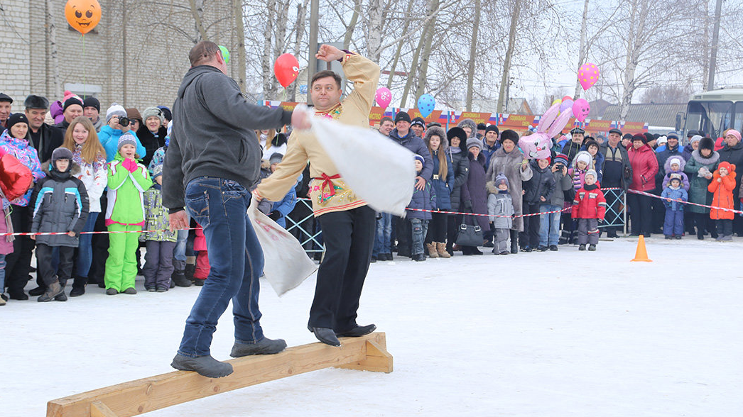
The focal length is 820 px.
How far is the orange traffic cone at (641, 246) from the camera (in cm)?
1165.2
